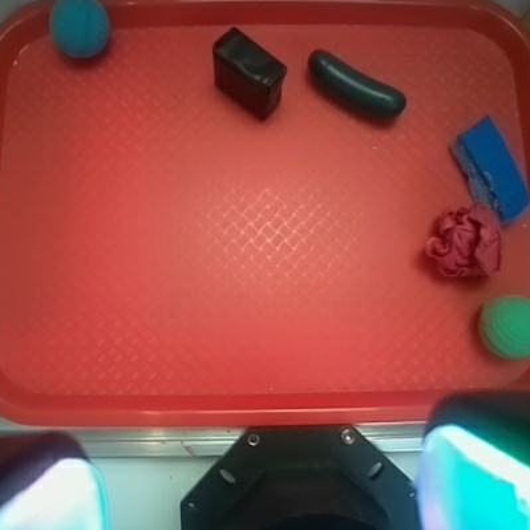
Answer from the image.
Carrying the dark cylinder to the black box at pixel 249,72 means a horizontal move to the left in the frame.
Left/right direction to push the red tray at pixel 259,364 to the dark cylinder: right.
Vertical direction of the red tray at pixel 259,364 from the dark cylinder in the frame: down
